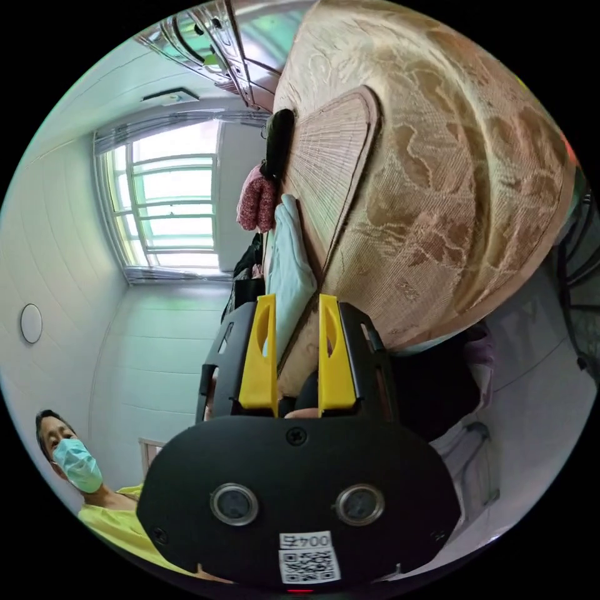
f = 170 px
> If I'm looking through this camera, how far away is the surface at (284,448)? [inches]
~1.6 in
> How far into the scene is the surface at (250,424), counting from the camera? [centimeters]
~4.7 cm
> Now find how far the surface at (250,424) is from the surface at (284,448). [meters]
~0.013 m
